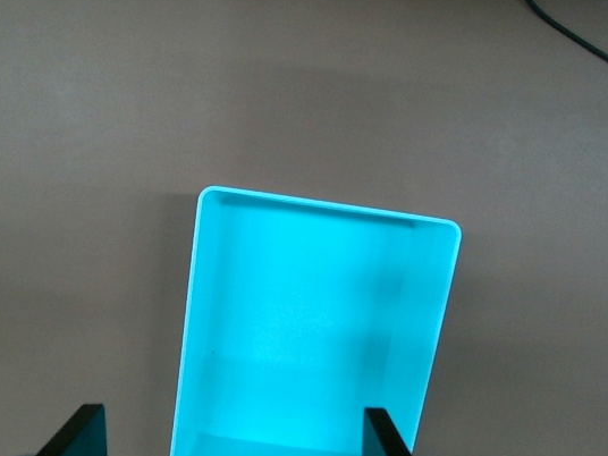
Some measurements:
How much reach is still needed along the approach axis to get level with the turquoise bin at (315,306)? Answer in a sentence. Along the gripper's pointing direction, the turquoise bin at (315,306) lies ahead of the fingertips by 13.1 in.
Right or left: which way to slide the gripper toward the turquoise bin at (315,306)? Answer in a sentence. Relative to the end effector, the turquoise bin at (315,306) falls on the right.
